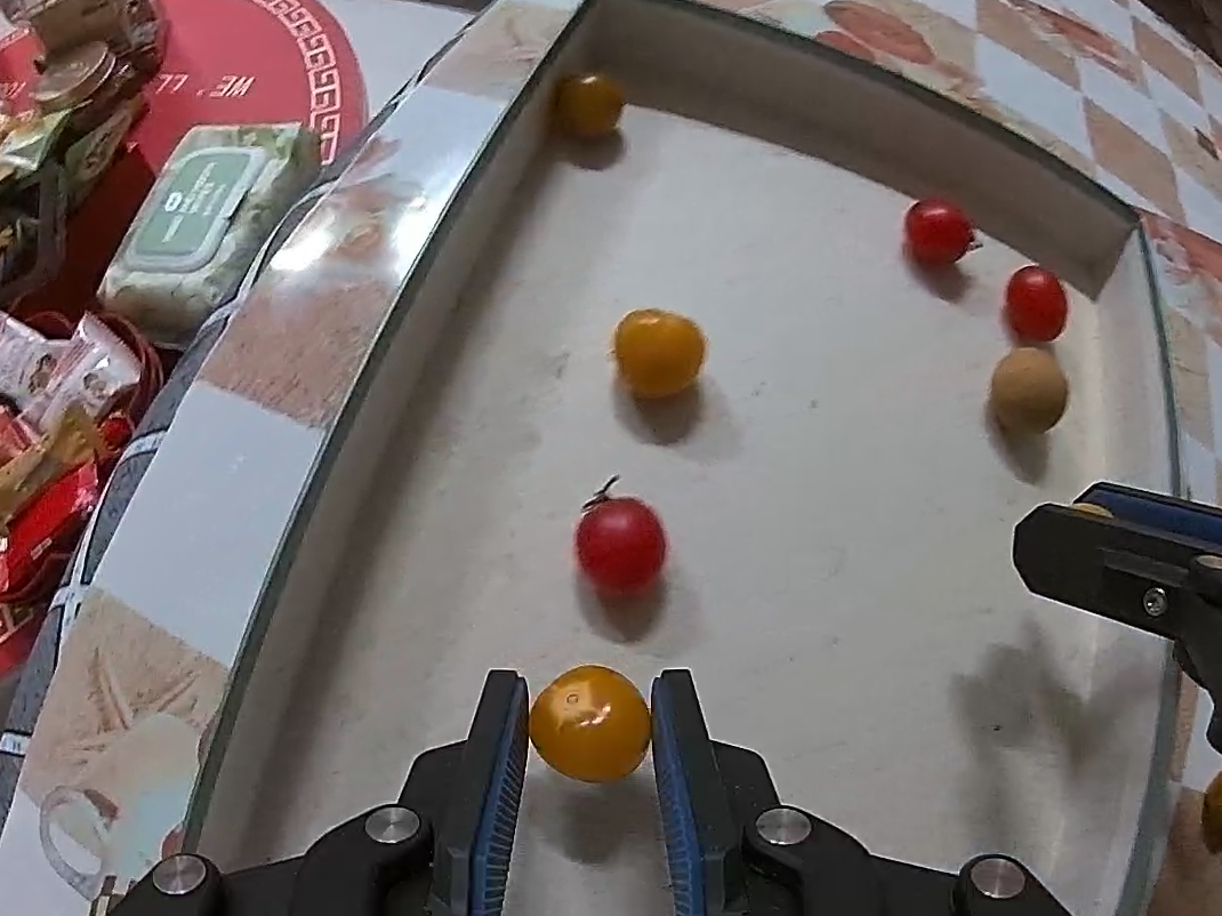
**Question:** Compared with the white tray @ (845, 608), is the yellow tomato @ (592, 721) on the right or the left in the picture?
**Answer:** left

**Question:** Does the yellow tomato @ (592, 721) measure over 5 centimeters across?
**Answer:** no

